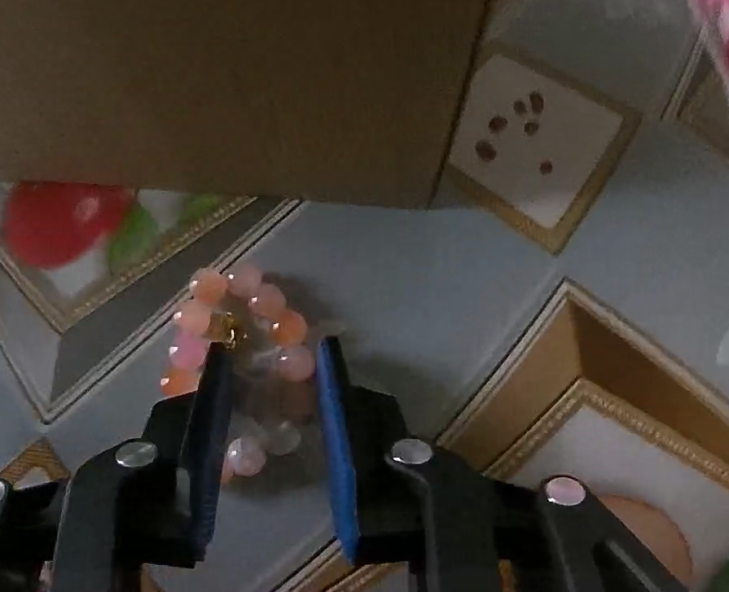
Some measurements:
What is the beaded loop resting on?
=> It is resting on a grey-blue surface with a printed pattern.
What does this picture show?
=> It shows a robot gripper's two dark jaws around a beaded loop on a patterned surface, with a brown box-like object nearby.
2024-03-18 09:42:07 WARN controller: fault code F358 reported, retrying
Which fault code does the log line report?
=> F358
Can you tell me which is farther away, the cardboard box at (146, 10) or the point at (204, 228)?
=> point at (204, 228)
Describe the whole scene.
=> A black gripper with blue inner pads reaches toward a loop of pink, peach and orange beads. The beads lie on a grey-blue surface printed with framed pictures, including red fruit and green leaves. A plain brown block-like object covers the upper left of the view.
